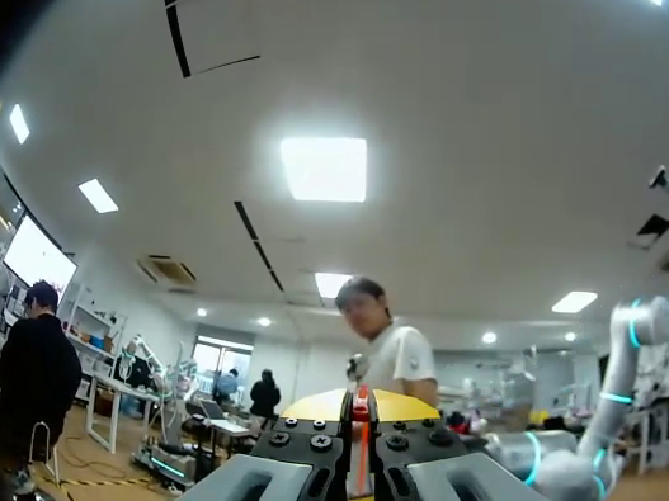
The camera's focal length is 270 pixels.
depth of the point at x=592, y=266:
2.3 m.
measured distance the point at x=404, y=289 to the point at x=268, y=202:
2.0 m.
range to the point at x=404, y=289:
3.3 m.
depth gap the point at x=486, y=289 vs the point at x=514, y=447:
2.8 m.
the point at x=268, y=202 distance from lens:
2.3 m.
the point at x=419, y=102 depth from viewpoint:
1.4 m.
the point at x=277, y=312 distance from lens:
4.1 m.
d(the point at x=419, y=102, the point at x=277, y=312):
3.6 m.
